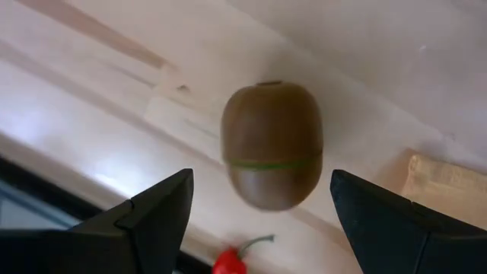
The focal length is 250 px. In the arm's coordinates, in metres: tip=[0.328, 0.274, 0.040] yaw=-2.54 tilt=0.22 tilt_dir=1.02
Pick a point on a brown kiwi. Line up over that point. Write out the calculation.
Brown kiwi: pixel (271, 120)
Where the gripper would land: (268, 182)
Error right in the picture ≈ -0.001 m
Error up in the picture ≈ 0.026 m
Picture right, in the arm's axes = (cos(yaw), sin(yaw)) = (cos(-2.54), sin(-2.54)) = (-0.824, -0.566)
Picture up, in the arm's axes = (-sin(yaw), cos(yaw)) = (0.566, -0.824)
Move = error right × picture right + error up × picture up = -0.001 × (-0.824, -0.566) + 0.026 × (0.566, -0.824) = (0.016, -0.021) m
New position = tip + move = (0.328, 0.274) + (0.016, -0.021) = (0.344, 0.253) m
Distance to move = √(0.016² + (-0.021)²) = 0.026 m
Lined up before the move (within 0.02 m)? 0.026 ≥ 0.02, so no
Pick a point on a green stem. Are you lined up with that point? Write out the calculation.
Green stem: pixel (266, 238)
Where the gripper would land: (268, 182)
Error right in the picture ≈ -0.004 m
Error up in the picture ≈ -0.081 m
Picture right, in the arm's axes = (cos(yaw), sin(yaw)) = (cos(-2.54), sin(-2.54)) = (-0.824, -0.566)
Picture up, in the arm's axes = (-sin(yaw), cos(yaw)) = (0.566, -0.824)
Move = error right × picture right + error up × picture up = -0.004 × (-0.824, -0.566) + (-0.081) × (0.566, -0.824) = (-0.043, 0.069) m
New position = tip + move = (0.328, 0.274) + (-0.043, 0.069) = (0.285, 0.343) m
Distance to move = √((-0.043)² + 0.069²) = 0.081 m
Lined up (within 0.02 m)? 0.081 ≥ 0.02, so no
